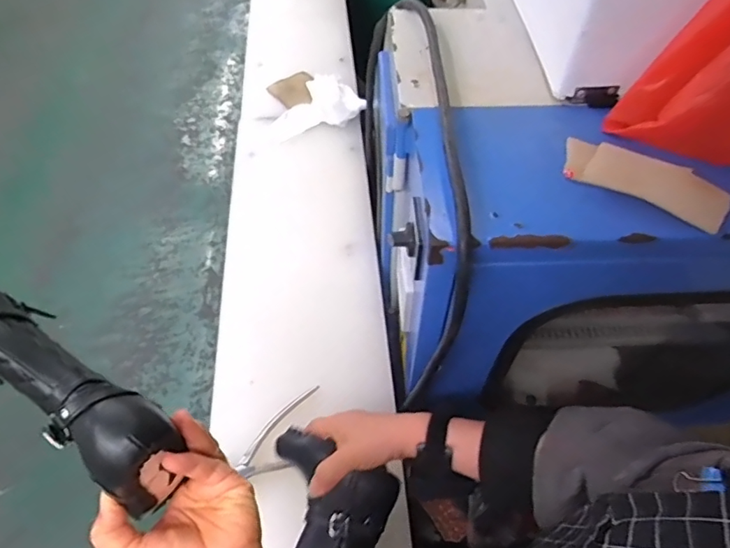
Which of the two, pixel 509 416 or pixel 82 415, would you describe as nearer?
pixel 82 415

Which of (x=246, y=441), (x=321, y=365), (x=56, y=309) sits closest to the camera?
(x=246, y=441)

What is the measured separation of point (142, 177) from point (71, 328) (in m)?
0.353

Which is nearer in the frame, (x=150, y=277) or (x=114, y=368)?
(x=114, y=368)

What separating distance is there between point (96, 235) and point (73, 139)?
0.261 metres

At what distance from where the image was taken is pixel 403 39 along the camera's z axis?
620mm

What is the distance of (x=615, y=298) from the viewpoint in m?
0.518

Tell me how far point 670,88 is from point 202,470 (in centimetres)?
51.7

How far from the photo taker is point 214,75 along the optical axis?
123.4 centimetres

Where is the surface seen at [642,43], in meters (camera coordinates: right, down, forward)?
(0.371, -0.308, 0.667)

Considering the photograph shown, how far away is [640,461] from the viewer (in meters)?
0.373

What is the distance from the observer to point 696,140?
46.4 cm

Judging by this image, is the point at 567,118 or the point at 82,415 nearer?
the point at 82,415

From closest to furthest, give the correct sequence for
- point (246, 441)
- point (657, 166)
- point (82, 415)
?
point (82, 415), point (657, 166), point (246, 441)

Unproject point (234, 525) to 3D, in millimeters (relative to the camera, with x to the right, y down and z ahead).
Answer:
(-88, 171, 348)

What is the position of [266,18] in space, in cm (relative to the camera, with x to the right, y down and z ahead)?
(-25.5, -66.3, 133.3)

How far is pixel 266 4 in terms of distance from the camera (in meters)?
1.378

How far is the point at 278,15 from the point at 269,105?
0.413m

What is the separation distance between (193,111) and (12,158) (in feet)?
1.186

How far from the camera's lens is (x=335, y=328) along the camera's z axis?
75.7 cm

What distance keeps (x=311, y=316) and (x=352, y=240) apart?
6.24 inches

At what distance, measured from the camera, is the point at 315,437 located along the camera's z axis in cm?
54.9

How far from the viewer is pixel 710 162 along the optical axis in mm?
487
